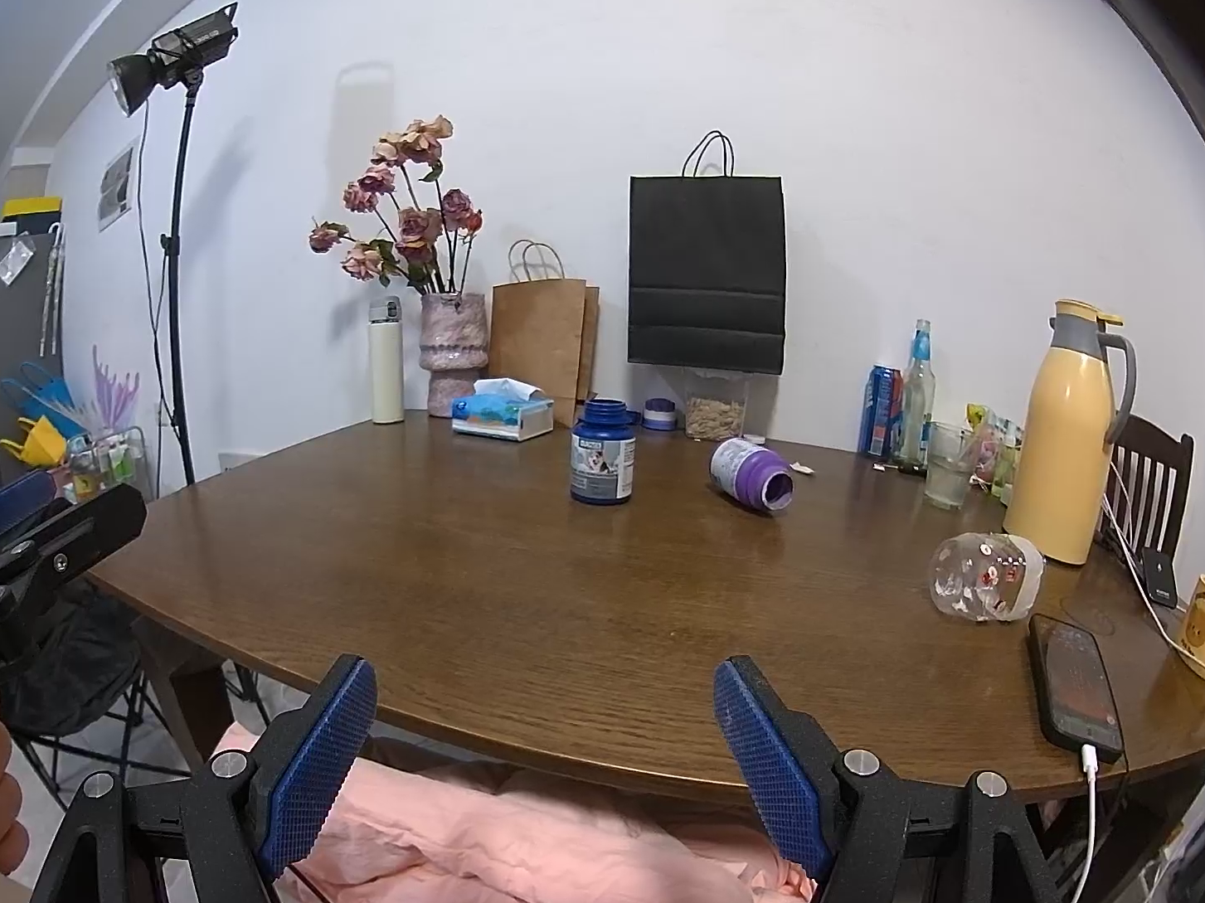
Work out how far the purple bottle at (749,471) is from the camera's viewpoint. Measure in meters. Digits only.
0.478

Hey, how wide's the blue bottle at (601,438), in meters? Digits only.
0.060

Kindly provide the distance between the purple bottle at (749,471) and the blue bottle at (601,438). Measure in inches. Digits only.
6.0

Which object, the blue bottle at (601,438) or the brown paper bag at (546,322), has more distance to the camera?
brown paper bag

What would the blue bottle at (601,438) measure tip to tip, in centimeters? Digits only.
10.3

